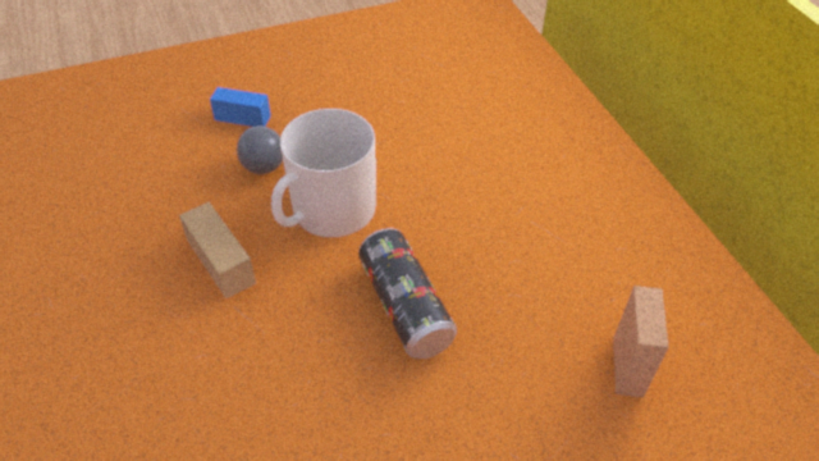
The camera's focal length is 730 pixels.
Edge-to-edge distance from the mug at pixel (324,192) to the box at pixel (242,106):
11.9 cm
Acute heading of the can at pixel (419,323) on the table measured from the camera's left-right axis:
66°
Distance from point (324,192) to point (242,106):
22.7 cm
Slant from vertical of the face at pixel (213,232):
90°
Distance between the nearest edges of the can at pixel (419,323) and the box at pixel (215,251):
10.9 cm
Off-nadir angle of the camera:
41°
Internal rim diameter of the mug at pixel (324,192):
9.6 cm
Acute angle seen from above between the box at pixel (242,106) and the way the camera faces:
78°
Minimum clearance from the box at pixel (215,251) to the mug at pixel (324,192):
4.6 cm
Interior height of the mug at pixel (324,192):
10.1 cm
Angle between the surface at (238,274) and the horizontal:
90°
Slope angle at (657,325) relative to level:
0°
